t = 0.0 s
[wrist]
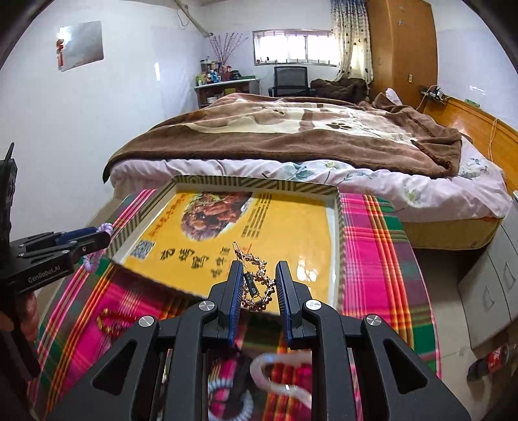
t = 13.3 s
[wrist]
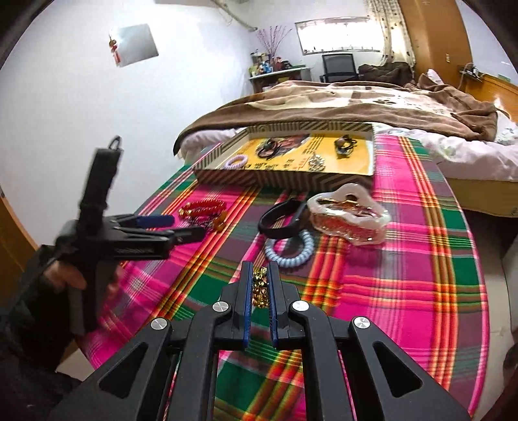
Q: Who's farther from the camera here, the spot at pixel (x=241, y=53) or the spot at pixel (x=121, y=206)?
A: The spot at pixel (x=241, y=53).
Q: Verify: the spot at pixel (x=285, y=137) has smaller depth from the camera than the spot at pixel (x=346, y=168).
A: No.
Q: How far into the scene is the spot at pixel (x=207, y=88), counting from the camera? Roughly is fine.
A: 66 in.
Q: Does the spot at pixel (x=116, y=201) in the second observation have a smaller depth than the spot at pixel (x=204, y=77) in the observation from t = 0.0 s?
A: Yes.
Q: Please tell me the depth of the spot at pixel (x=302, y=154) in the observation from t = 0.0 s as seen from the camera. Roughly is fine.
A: 24 in.
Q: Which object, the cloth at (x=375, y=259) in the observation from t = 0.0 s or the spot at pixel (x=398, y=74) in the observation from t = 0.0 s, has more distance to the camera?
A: The spot at pixel (x=398, y=74) in the observation from t = 0.0 s.
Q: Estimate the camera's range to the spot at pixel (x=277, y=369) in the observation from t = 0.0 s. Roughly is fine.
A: 6 in.
